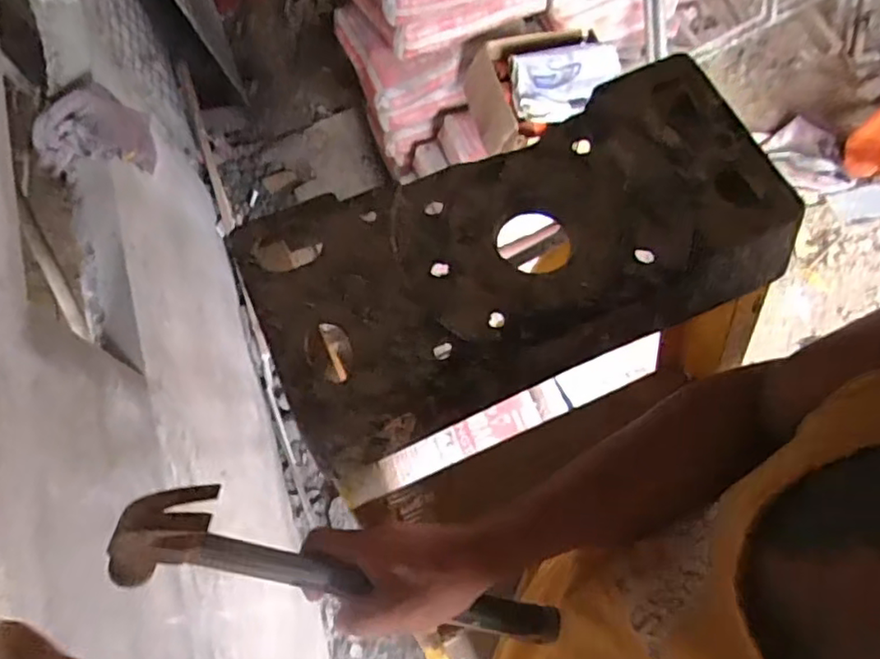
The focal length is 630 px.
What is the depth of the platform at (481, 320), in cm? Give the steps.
Endpoints: (280, 379), (787, 182)
Real size ~ 34.8 cm
Size in pixels = sqrt((787 - 280)**2 + (379 - 182)**2) = 544 px
Depth = focal length * real size / size in pixels = 630 * 34.8 / 544 = 40.3 cm
